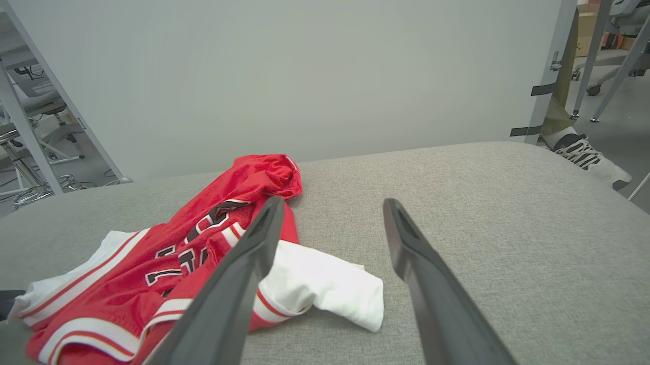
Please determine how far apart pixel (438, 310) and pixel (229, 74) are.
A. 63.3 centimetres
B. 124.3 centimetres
A. 63.3 centimetres
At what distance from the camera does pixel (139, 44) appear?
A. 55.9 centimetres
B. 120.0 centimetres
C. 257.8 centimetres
A. 55.9 centimetres
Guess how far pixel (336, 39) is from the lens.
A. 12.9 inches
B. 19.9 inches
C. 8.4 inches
B. 19.9 inches
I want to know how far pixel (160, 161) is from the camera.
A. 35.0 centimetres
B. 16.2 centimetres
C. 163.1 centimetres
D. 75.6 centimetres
D. 75.6 centimetres
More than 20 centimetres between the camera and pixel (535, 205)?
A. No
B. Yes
B. Yes
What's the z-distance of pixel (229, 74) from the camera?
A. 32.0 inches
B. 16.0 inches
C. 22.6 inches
C. 22.6 inches
